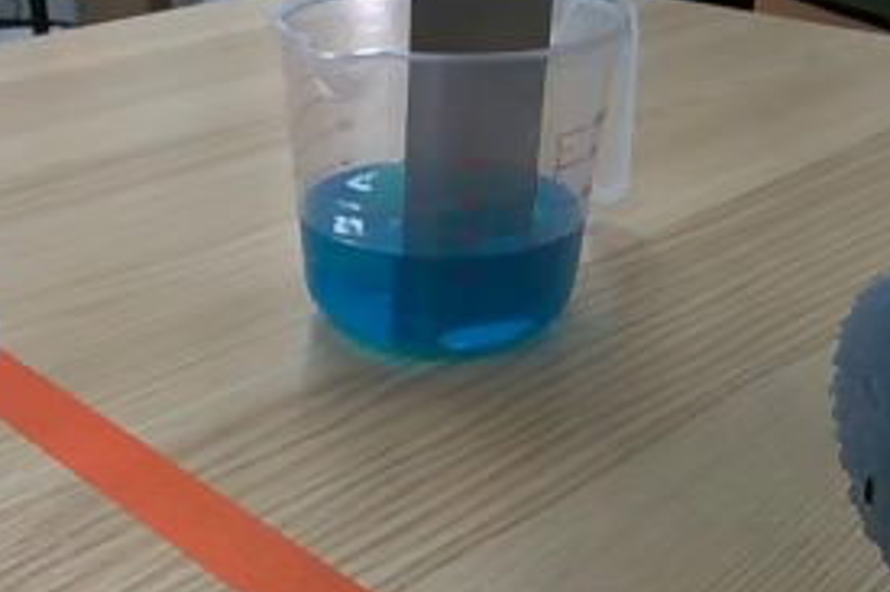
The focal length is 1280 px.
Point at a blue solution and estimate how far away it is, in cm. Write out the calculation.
Pixel: (480, 279)
Edge pixels: (304, 248), (575, 277)
Size in pixels = √((575 - 304)² + (277 - 248)²) = 273 px
Actual size ≈ 7.4 cm
Depth = focal length × actual size / size in pixels = 1280 × 7.4 / 273 = 34.7 cm
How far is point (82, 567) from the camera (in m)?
0.264
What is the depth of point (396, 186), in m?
0.321
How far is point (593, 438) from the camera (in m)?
0.310
